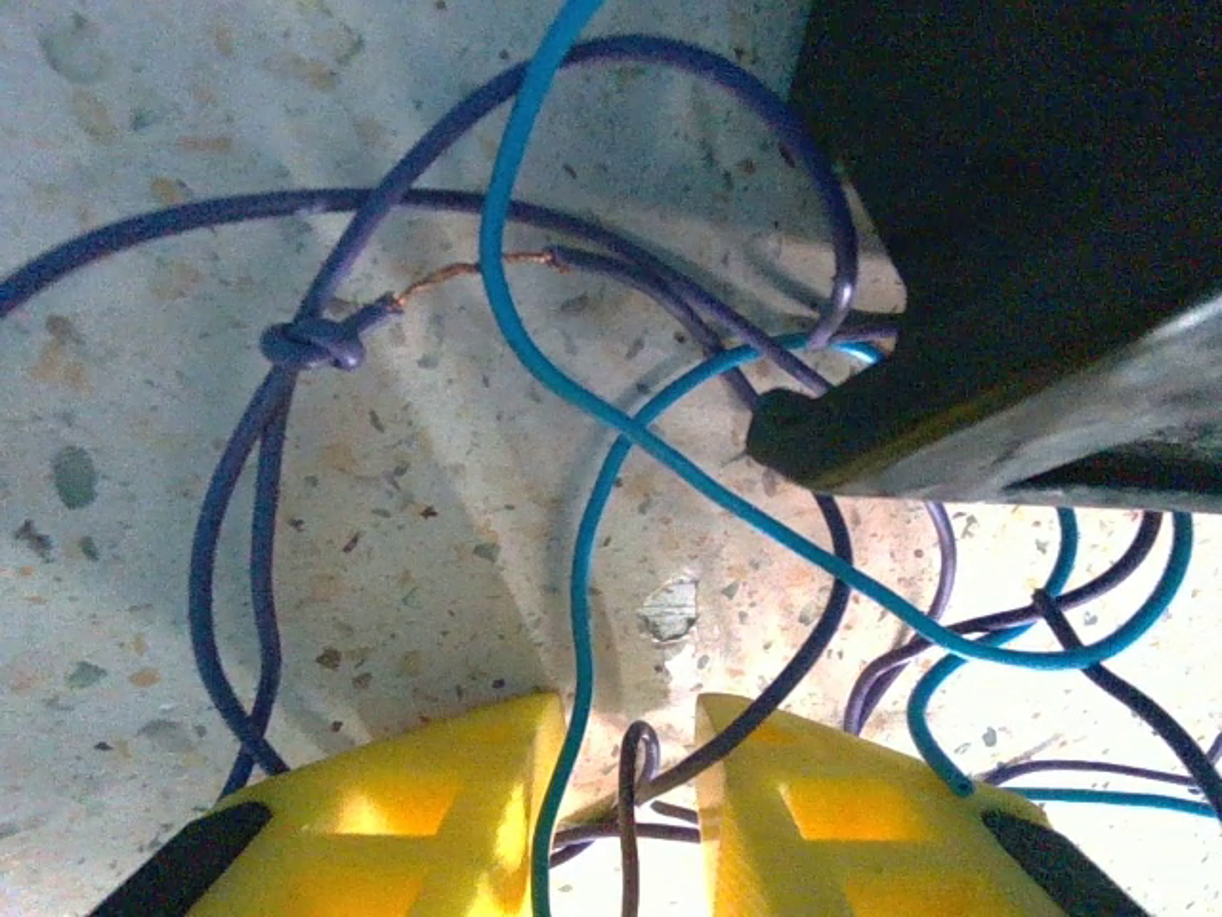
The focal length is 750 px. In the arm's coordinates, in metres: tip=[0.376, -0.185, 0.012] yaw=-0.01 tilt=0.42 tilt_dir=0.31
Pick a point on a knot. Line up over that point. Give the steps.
Knot: pixel (308, 344)
Where the gripper would land: (620, 729)
Offset right in the image ≈ -0.030 m
Offset up in the image ≈ 0.052 m
Image right, in the arm's axes = (cos(yaw), sin(yaw)) = (cos(-0.01), sin(-0.01)) = (1.000, -0.010)
Image up, in the arm's axes = (-sin(yaw), cos(yaw)) = (0.010, 1.000)
Move = offset right × image right + offset up × image up = -0.030 × (1.000, -0.010) + 0.052 × (0.010, 1.000) = (-0.029, 0.052) m
Goal = tip + move = (0.376, -0.185) + (-0.029, 0.052) = (0.347, -0.133) m
Distance to move = √((-0.029)² + 0.052²) = 0.060 m
Lined up before the move (within 0.02 m)? 0.060 ≥ 0.02, so no
